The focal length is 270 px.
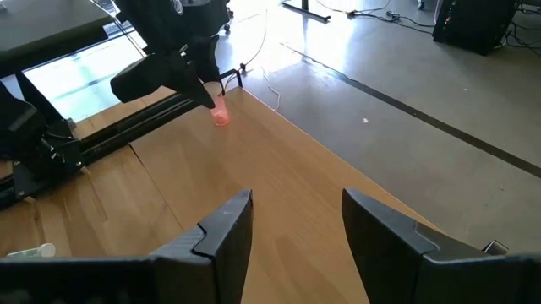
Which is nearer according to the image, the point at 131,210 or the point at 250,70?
the point at 131,210

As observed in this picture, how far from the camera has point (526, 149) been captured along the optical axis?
151.7 centimetres

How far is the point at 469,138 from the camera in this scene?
161.2cm

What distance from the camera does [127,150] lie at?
0.613 metres

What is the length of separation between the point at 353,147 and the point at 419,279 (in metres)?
1.673

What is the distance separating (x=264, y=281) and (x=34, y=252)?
1.478 ft

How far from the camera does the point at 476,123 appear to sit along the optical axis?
1.691m

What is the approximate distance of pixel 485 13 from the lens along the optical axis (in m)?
2.051

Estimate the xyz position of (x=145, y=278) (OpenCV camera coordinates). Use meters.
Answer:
(-0.017, 0.016, 0.034)

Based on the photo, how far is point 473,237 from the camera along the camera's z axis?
4.003 ft

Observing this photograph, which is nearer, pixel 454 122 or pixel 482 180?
pixel 482 180

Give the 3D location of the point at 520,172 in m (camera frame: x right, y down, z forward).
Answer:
(1.281, 0.111, 1.421)

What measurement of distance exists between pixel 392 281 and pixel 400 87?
2.201 m

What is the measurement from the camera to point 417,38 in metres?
2.476

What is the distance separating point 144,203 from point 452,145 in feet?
5.519

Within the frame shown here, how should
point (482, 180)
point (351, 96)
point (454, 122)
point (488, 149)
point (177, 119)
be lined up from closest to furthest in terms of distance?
point (177, 119) < point (482, 180) < point (488, 149) < point (454, 122) < point (351, 96)

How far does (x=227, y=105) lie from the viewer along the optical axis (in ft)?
1.450
